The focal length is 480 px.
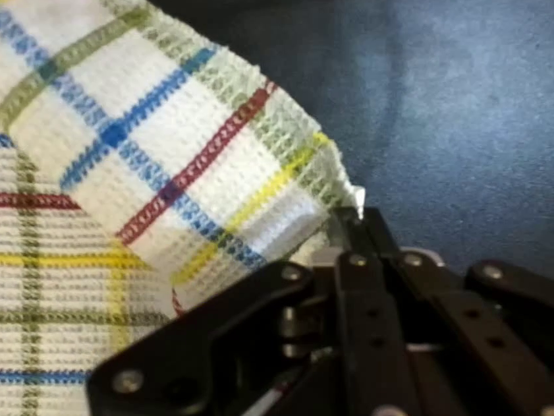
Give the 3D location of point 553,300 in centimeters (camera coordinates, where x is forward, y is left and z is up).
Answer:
(11.1, -6.3, -2.1)

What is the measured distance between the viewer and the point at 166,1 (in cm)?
21.5

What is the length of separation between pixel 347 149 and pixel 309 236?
6.5cm

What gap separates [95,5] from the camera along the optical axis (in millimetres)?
167

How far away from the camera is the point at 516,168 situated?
0.729ft

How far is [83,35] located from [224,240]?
0.278 feet

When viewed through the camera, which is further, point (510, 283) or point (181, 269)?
point (181, 269)

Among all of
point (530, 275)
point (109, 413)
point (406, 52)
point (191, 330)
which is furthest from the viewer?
point (406, 52)

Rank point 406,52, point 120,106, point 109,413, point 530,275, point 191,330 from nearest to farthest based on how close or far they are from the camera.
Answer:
point 109,413, point 191,330, point 530,275, point 120,106, point 406,52

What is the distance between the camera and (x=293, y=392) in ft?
0.289

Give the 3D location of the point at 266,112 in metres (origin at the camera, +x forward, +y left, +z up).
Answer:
(0.166, 0.004, 0.033)

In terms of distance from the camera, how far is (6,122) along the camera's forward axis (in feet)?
0.543

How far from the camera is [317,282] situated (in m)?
0.129

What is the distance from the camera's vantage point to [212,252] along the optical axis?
166mm

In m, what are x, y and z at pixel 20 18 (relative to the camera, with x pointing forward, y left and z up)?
(0.162, 0.087, 0.064)

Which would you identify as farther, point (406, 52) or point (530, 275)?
point (406, 52)

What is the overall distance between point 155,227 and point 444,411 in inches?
4.39

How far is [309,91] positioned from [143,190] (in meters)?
0.095

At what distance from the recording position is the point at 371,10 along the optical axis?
215 millimetres

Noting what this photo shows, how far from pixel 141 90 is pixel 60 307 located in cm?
10.8

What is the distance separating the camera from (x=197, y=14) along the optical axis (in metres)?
0.216

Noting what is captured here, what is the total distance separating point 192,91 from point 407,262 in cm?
8.9

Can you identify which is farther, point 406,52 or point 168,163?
point 406,52
